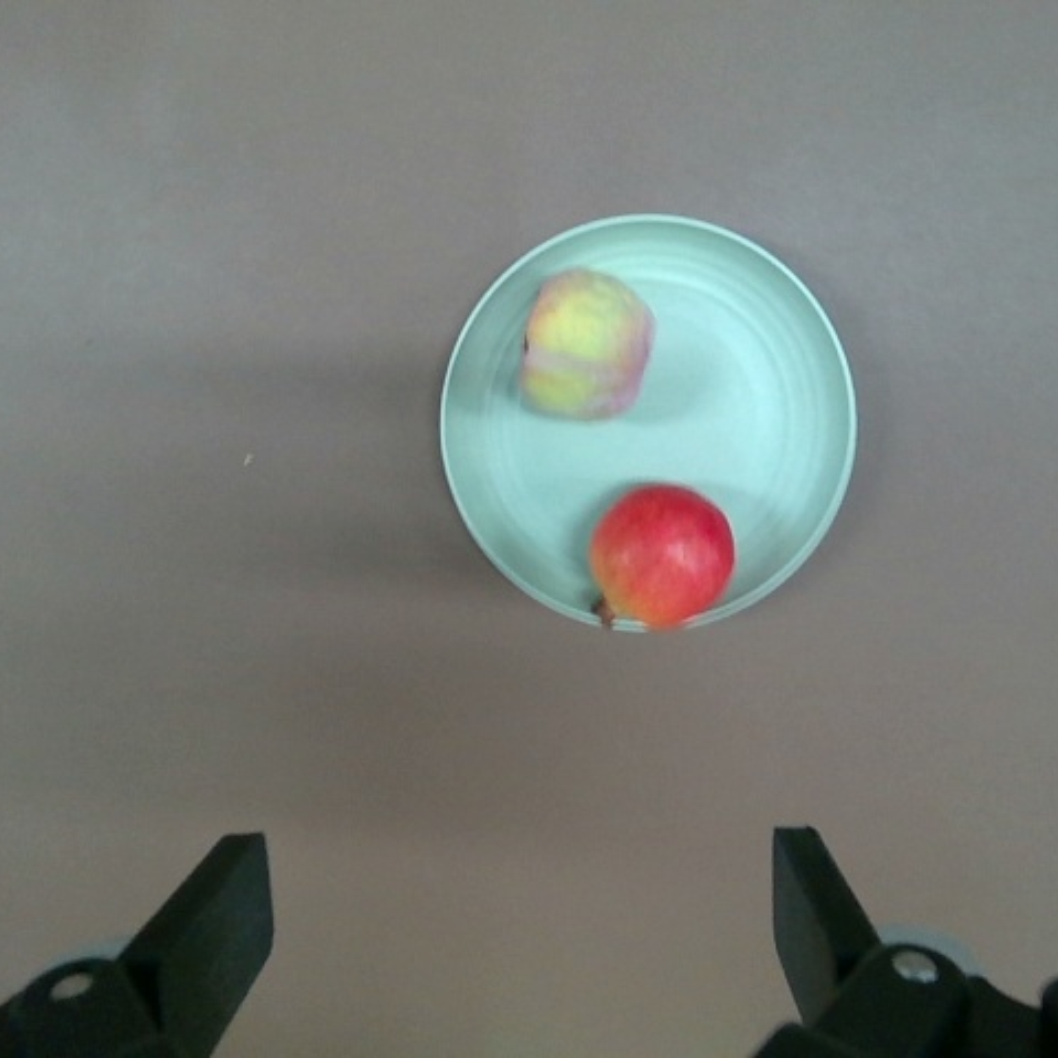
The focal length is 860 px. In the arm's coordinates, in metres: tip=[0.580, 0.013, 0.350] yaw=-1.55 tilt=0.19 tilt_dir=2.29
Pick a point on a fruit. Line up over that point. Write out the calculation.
Fruit: pixel (664, 541)
Spot straight below the gripper: (631, 518)
Offset right in the image ~ 0.018 m
Offset up in the image ~ -0.009 m
Image right, in the arm's axes = (cos(yaw), sin(yaw)) = (cos(-1.55), sin(-1.55)) = (0.021, -1.000)
Image up, in the arm's axes = (-sin(yaw), cos(yaw)) = (1.000, 0.021)
Move = offset right * image right + offset up * image up = 0.018 * (0.021, -1.000) + (-0.009) * (1.000, 0.021) = (-0.009, -0.018) m
Goal = tip + move = (0.580, 0.013) + (-0.009, -0.018) = (0.571, -0.005) m
Length of the move = sqrt((-0.009)**2 + (-0.018)**2) = 0.02012 m
Lined up before moving (within 0.02 m)? 0.02012 >= 0.02, so no
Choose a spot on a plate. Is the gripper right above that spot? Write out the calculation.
Plate: pixel (741, 417)
Spot straight below the gripper: (631, 518)
Offset right in the image ~ 0.057 m
Offset up in the image ~ 0.047 m
Image right, in the arm's axes = (cos(yaw), sin(yaw)) = (cos(-1.55), sin(-1.55)) = (0.021, -1.000)
Image up, in the arm's axes = (-sin(yaw), cos(yaw)) = (1.000, 0.021)
Move = offset right * image right + offset up * image up = 0.057 * (0.021, -1.000) + 0.047 * (1.000, 0.021) = (0.048, -0.056) m
Goal = tip + move = (0.580, 0.013) + (0.048, -0.056) = (0.628, -0.043) m
Length of the move = sqrt(0.048**2 + (-0.056)**2) = 0.074 m
Lined up (within 0.02 m)? 0.074 >= 0.02, so no
